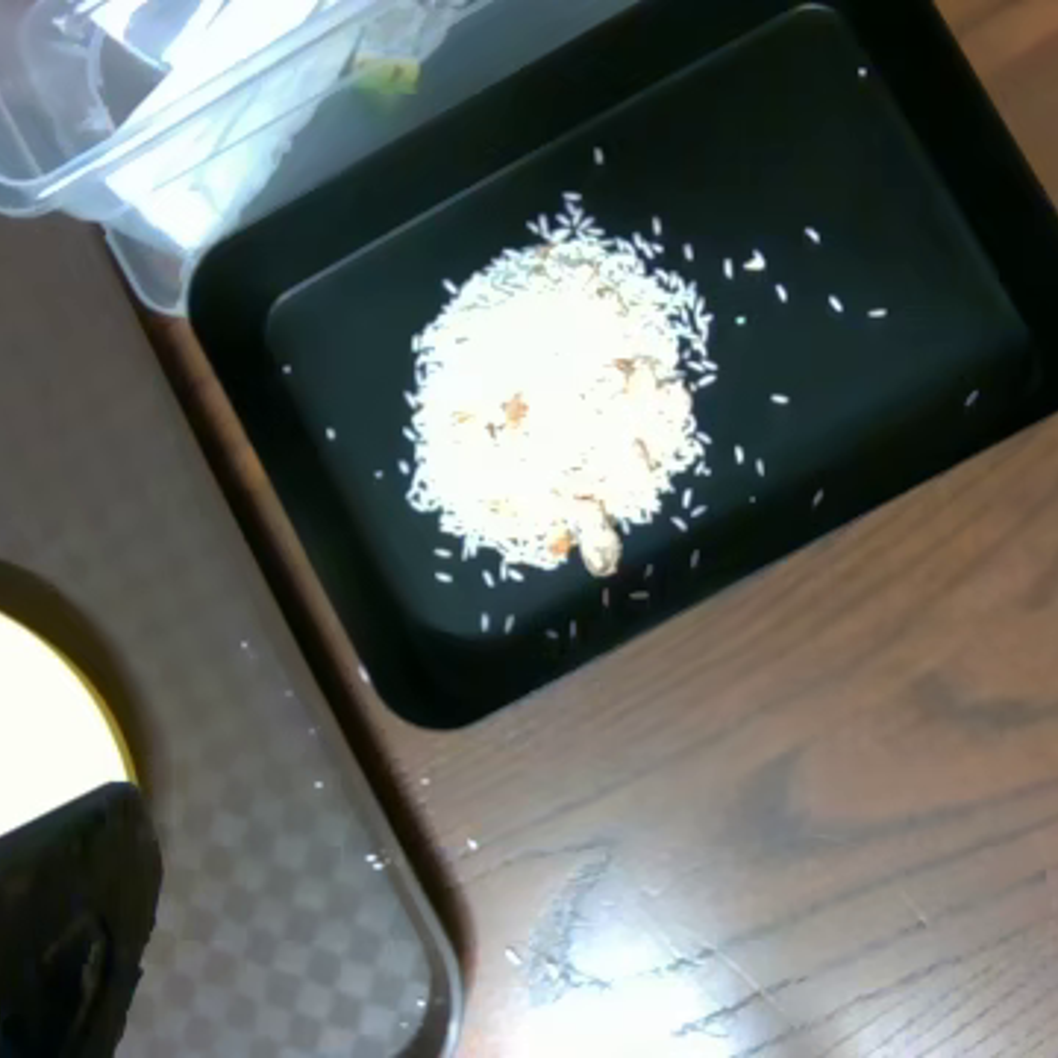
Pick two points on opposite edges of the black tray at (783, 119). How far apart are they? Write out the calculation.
True span ≈ 27.8 cm
Opposite edges: (287, 507), (1000, 126)
Span in pixels = √((1000 - 287)² + (507 - 126)²) = 808 px
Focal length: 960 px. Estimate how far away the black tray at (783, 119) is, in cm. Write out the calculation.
Distance from the camera = focal length · true span / span in pixels = 960 · 27.8 / 808 = 33.0 cm
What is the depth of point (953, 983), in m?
0.336
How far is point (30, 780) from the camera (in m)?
0.359
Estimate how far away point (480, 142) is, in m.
0.347
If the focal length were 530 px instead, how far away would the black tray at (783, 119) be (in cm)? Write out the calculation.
Distance from the camera = focal length · true span / span in pixels = 530 · 27.8 / 808 = 18.2 cm
